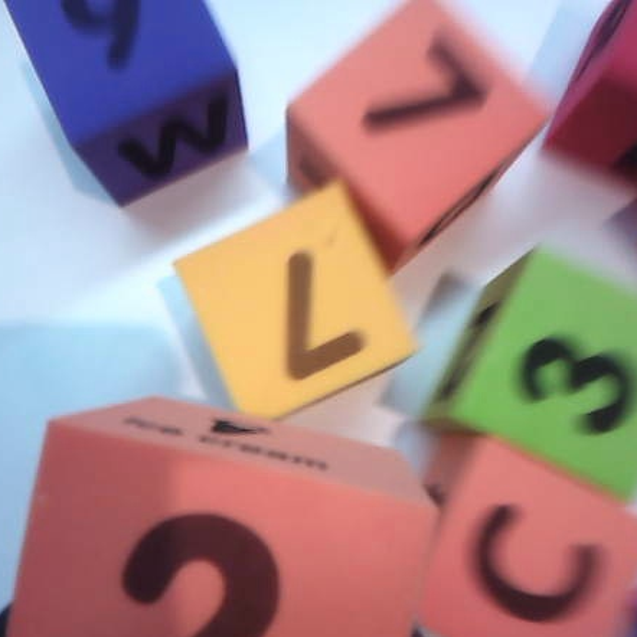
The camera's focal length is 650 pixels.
1. Does hugging the left side of the frame give more or less clearance from the purple block at (136, 72) than hugging the right side?
Less.
2. If the image is cropped to the columns between its right edge and the purple block at (136, 72)'s center, is the lime-green cube at (571, 366)'s center inside the crop?
Yes.
3. If someone named the wrong side of the yellow block at (296, 306) for the lime-green cube at (571, 366) from the camera's view, which side would the error say: right or left?
Left.
